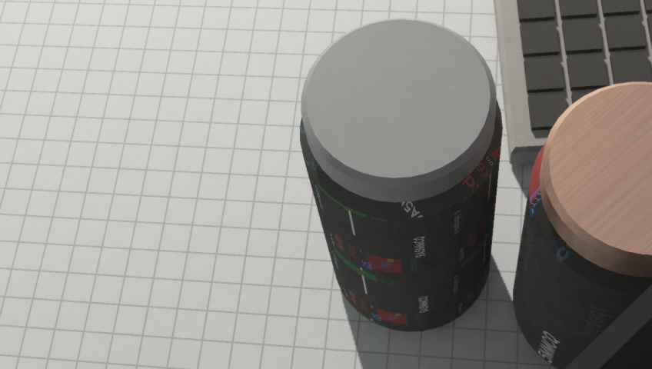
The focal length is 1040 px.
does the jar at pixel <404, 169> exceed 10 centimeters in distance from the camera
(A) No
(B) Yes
(B)

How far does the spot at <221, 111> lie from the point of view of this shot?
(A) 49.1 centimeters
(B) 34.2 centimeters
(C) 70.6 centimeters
(A)

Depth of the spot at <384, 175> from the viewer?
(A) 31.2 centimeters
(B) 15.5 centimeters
(A)

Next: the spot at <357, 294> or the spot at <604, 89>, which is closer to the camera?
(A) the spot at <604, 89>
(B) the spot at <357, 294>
(A)

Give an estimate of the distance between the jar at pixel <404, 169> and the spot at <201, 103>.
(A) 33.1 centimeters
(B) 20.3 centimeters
(B)

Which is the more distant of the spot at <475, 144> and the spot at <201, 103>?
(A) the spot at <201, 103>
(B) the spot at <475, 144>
(A)

